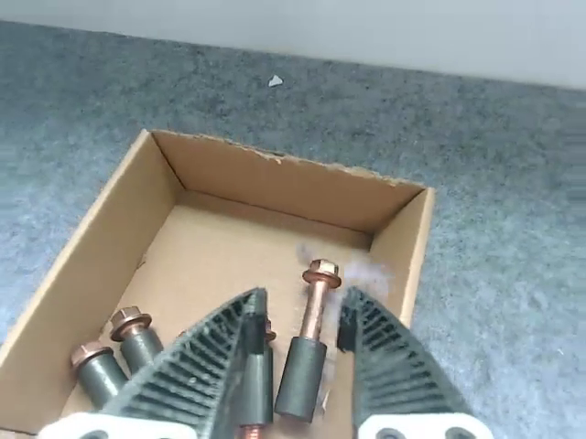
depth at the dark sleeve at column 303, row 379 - 18.3 cm
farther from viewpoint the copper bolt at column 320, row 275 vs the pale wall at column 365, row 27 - the pale wall
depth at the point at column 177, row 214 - 25.0 cm
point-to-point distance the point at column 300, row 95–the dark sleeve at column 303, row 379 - 19.8 cm
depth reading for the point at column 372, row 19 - 28.3 cm
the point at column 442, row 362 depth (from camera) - 19.8 cm
